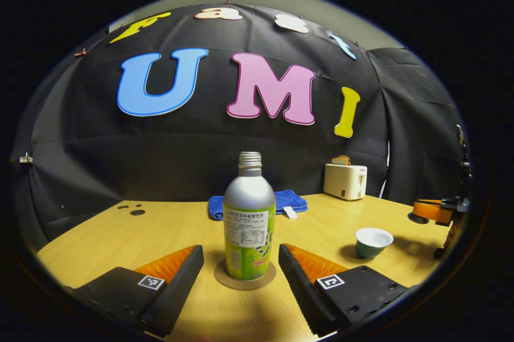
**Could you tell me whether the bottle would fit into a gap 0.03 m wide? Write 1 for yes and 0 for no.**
0

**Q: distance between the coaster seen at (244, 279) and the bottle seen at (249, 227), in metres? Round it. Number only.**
0.10

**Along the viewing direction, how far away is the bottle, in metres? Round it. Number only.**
0.15

